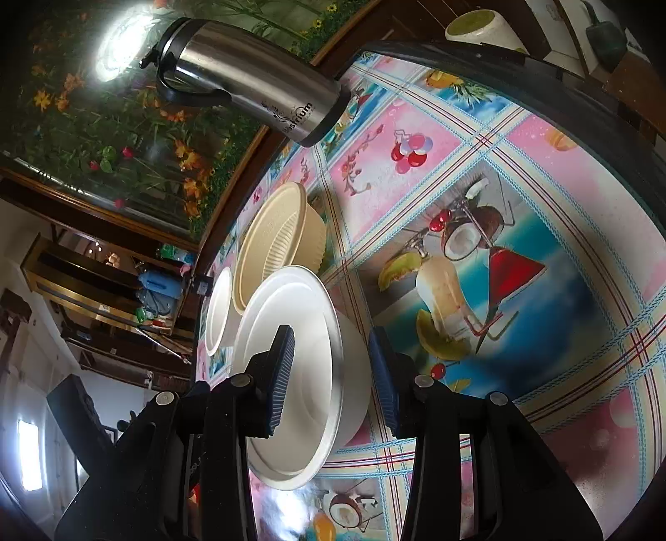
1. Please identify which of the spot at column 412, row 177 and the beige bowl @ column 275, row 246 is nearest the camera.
The spot at column 412, row 177.
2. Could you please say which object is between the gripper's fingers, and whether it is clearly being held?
The large white bowl is between the fingers, but it isn't clear that it is being gripped.
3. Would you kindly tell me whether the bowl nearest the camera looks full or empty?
It looks empty.
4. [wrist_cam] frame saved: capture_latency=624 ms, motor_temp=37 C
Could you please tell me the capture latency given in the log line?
624 ms
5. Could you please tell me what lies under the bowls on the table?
A colourful tablecloth printed with fruit and drinks lies under the bowls.
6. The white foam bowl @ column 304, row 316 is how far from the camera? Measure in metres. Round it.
0.20 m.
